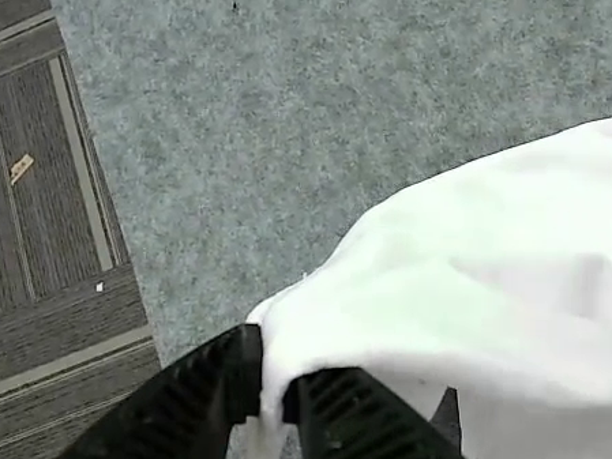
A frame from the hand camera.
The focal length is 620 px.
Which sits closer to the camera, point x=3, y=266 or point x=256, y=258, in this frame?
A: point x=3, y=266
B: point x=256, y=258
B
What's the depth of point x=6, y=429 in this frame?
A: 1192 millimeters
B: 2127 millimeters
A
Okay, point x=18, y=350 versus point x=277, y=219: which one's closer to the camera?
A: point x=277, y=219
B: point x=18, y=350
A
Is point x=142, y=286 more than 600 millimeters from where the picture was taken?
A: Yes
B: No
B
